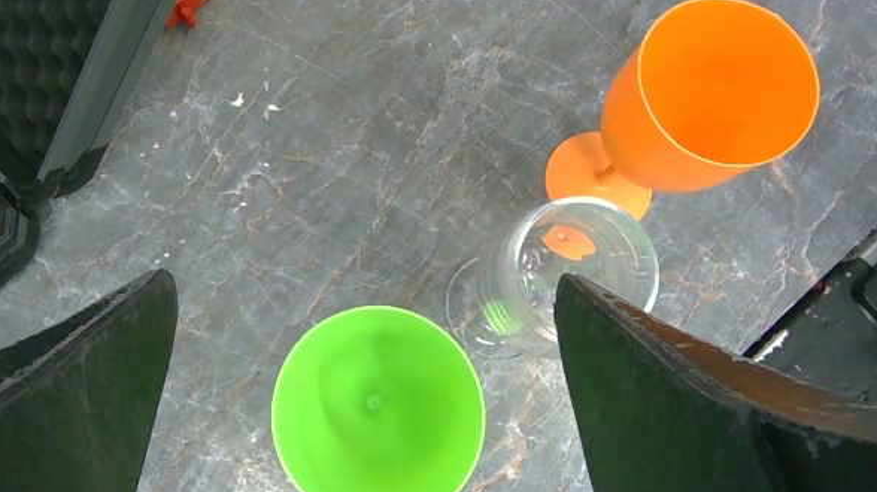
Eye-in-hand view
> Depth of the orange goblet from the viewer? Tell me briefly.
Estimated at 0.338 m.
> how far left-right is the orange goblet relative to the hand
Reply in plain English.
0.180 m to the right to line up with the orange goblet.
